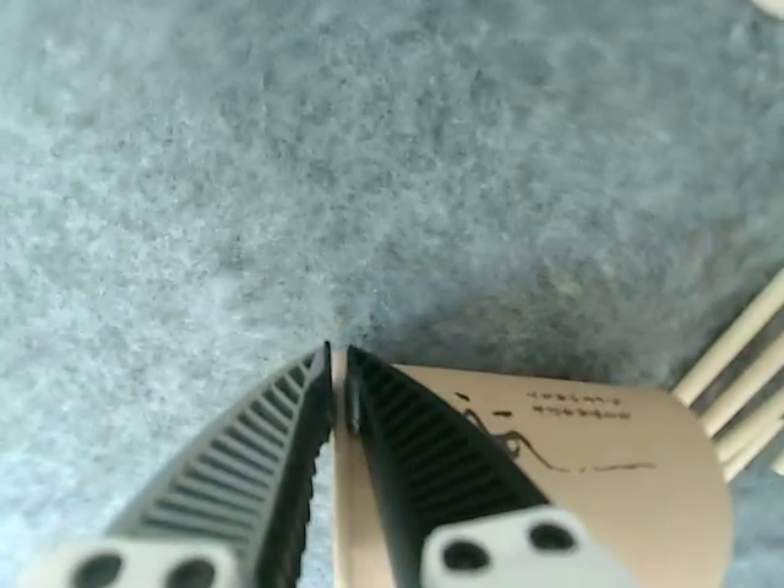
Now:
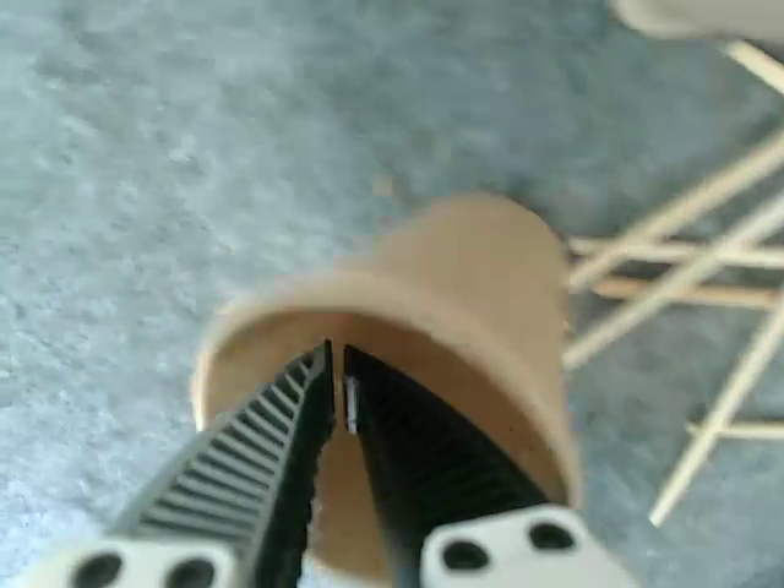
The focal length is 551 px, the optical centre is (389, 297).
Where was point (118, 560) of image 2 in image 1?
on the gripper
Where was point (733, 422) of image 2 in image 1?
out of view
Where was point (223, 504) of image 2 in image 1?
on the gripper
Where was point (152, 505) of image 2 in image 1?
on the gripper
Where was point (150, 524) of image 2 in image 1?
on the gripper
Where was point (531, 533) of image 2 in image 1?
on the gripper
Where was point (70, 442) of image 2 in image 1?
out of view
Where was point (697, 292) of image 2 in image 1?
out of view
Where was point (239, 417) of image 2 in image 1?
on the gripper
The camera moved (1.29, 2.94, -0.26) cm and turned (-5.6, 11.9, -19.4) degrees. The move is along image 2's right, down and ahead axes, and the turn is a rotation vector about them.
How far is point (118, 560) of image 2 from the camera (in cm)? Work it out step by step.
Match in image 1: it moves with the camera, so can't triangulate
Depth ~ 7.2 cm
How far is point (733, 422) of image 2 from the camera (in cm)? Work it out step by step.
Match in image 1: out of view, so can't triangulate
Depth ~ 21.2 cm
